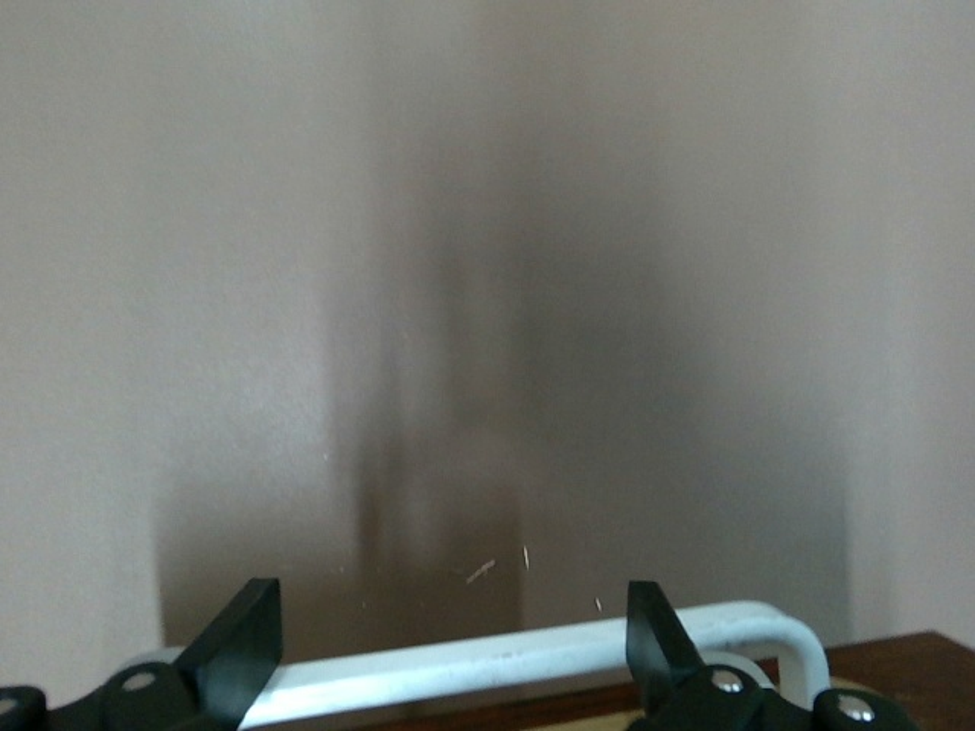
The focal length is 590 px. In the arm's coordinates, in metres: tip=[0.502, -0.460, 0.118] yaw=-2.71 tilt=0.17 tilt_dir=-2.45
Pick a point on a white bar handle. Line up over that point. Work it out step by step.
White bar handle: at (503, 657)
Going straight down, the gripper lands at: (429, 487)
Offset right in the image ≈ 0.011 m
Offset up in the image ≈ -0.012 m
Image right, in the arm's axes = (cos(yaw), sin(yaw)) = (cos(-2.71), sin(-2.71)) = (-0.908, -0.418)
Image up, in the arm's axes = (-sin(yaw), cos(yaw)) = (0.418, -0.908)
Move = offset right * image right + offset up * image up = 0.011 * (-0.908, -0.418) + (-0.012) * (0.418, -0.908) = (-0.015, 0.006) m
New position = tip + move = (0.502, -0.460) + (-0.015, 0.006) = (0.487, -0.454) m
Length of the move = sqrt((-0.015)^2 + 0.006^2) = 0.016 m
Lined up to begin with (within 0.02 m)? 0.016 < 0.02, so yes
